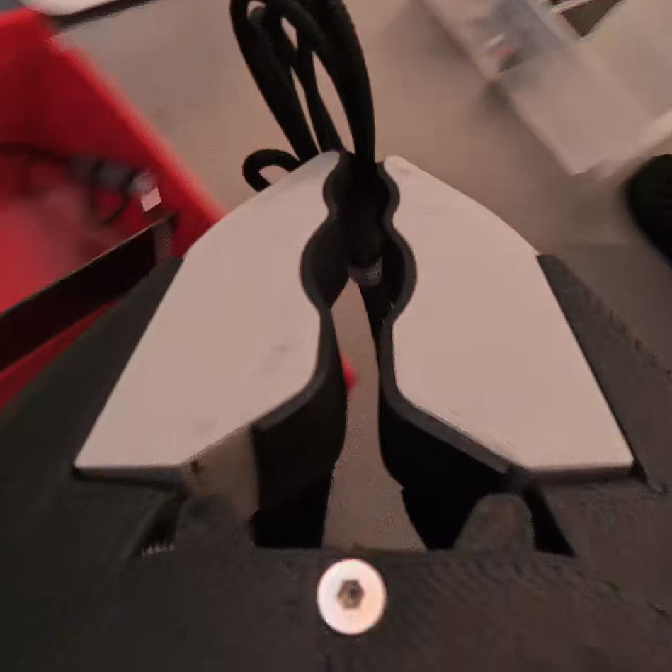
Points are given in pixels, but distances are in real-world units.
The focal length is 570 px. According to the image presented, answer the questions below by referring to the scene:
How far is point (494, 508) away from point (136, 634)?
3.5cm

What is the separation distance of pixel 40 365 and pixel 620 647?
0.36 m

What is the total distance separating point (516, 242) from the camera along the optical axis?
0.10 metres

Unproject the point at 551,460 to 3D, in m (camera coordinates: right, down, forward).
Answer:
(0.025, 0.013, 0.069)

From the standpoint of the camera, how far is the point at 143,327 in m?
0.09

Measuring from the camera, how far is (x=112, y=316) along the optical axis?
8.8 centimetres

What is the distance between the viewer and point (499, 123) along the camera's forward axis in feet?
1.70

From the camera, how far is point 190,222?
319 millimetres

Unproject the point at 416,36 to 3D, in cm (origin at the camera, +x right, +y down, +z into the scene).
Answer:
(8.3, -30.6, 52.0)

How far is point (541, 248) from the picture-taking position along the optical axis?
1.599 ft

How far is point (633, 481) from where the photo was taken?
0.07 meters

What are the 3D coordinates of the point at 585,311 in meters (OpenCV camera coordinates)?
(0.037, -0.004, 0.084)

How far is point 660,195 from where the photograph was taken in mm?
524

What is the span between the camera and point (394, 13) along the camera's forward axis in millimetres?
520
